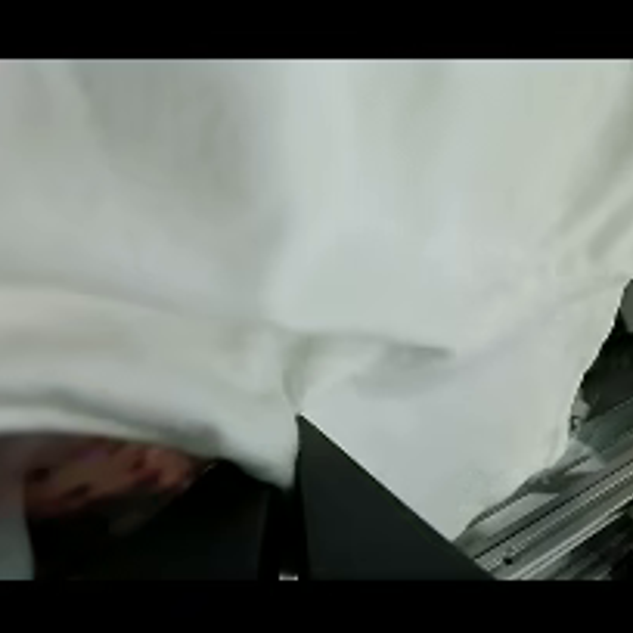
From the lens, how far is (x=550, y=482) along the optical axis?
0.424 metres

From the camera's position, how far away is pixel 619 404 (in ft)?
1.342

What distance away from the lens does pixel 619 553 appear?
61.8 cm

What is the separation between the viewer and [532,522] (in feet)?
1.464

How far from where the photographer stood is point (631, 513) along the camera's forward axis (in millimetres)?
502

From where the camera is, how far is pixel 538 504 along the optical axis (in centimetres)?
43.5

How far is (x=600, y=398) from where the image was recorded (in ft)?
1.301

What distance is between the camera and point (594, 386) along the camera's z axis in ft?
1.275

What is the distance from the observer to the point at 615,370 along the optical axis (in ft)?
1.301
